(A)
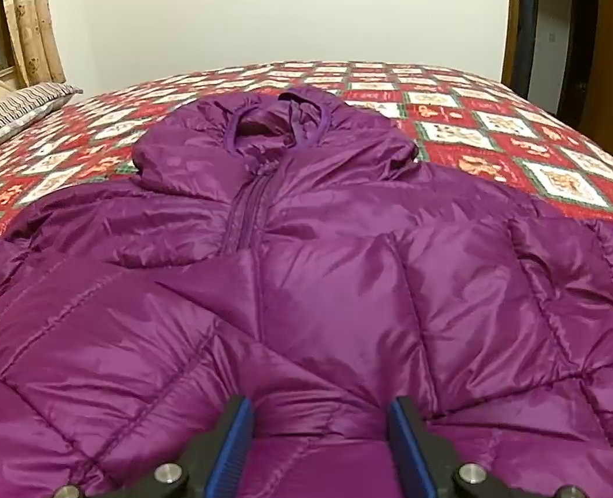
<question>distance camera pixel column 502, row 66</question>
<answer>1.677 meters</answer>
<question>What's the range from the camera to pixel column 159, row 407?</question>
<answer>0.108 meters</answer>
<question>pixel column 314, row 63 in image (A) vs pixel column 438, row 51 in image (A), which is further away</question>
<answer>pixel column 438, row 51 in image (A)</answer>
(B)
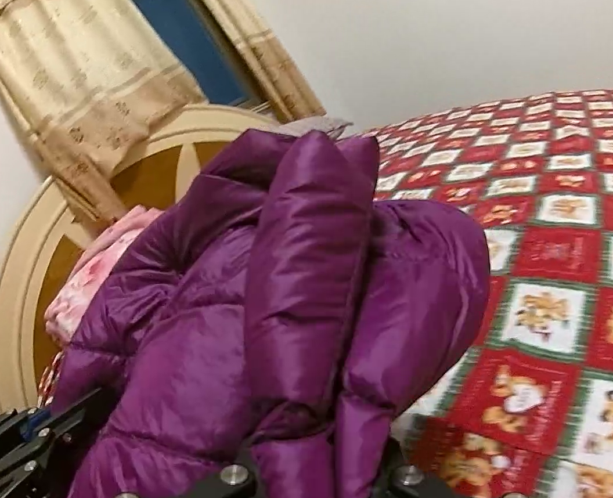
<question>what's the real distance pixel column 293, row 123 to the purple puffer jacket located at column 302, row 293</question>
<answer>1.582 meters</answer>
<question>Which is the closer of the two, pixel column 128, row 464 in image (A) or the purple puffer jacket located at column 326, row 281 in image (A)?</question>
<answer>pixel column 128, row 464 in image (A)</answer>
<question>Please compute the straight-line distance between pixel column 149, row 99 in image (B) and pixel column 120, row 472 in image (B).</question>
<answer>1.564 meters</answer>
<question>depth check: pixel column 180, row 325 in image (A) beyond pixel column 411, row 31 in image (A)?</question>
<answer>no</answer>
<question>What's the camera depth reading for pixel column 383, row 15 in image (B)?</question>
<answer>1.772 meters</answer>
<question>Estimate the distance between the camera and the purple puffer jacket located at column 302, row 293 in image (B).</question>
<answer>0.101 meters</answer>
